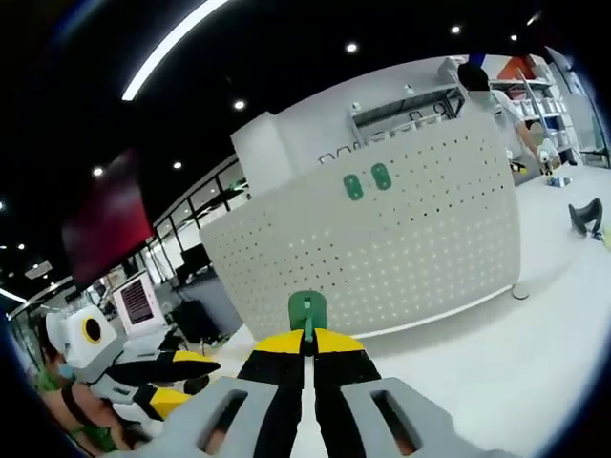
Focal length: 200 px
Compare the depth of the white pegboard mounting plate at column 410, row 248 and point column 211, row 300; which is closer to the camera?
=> the white pegboard mounting plate at column 410, row 248
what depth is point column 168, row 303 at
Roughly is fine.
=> about 3.8 meters
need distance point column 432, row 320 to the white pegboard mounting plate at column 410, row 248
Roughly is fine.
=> about 0.2 meters
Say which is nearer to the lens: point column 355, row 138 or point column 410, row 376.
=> point column 410, row 376
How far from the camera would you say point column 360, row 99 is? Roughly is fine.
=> about 2.3 meters
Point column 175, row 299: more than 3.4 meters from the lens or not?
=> no
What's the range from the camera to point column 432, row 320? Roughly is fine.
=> about 0.3 meters
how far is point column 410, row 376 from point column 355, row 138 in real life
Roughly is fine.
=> about 2.7 meters
